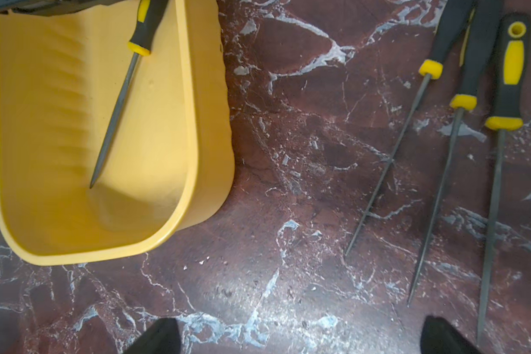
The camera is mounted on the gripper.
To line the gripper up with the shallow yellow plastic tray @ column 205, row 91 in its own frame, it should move 5.8 cm to the left and 4.8 cm up.
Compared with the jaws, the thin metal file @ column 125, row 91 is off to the left.
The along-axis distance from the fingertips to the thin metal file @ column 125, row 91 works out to 18.6 cm.
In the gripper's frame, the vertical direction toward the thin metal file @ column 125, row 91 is up.
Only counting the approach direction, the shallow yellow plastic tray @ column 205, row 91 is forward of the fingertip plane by 11.1 cm.
